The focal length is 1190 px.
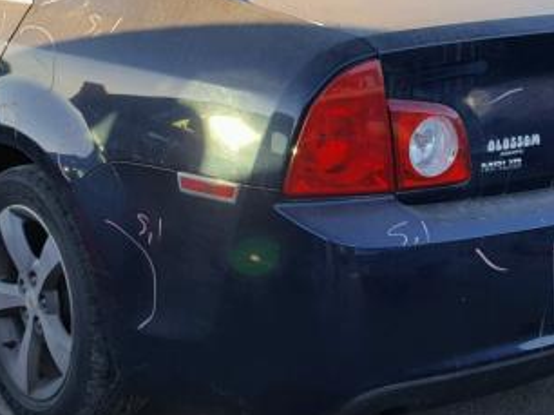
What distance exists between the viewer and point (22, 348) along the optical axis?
3.35 m

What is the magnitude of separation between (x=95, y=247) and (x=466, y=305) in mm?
914

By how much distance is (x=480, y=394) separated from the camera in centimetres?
274

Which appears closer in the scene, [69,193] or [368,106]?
[368,106]

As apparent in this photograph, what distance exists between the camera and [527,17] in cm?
277

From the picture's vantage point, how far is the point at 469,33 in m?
2.64

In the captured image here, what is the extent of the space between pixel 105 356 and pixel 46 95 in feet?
2.24

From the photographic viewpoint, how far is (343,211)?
8.24 ft

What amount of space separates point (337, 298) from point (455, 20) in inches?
27.6

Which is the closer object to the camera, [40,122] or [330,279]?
[330,279]

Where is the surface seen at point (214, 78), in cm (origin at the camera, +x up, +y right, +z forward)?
(29, -14, 265)

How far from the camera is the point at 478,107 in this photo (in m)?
2.63

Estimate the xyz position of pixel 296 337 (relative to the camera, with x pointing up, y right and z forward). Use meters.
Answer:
(-0.28, 0.04, 2.56)

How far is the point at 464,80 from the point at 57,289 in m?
1.27

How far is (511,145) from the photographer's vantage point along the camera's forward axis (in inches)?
106

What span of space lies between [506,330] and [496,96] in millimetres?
522

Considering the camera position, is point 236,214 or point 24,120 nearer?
point 236,214

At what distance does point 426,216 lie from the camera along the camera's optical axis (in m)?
2.57

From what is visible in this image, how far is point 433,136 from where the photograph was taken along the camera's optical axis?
257 cm

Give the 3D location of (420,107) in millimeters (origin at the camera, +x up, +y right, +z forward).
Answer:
(213, 308, 2549)

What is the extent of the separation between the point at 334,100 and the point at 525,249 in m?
0.56
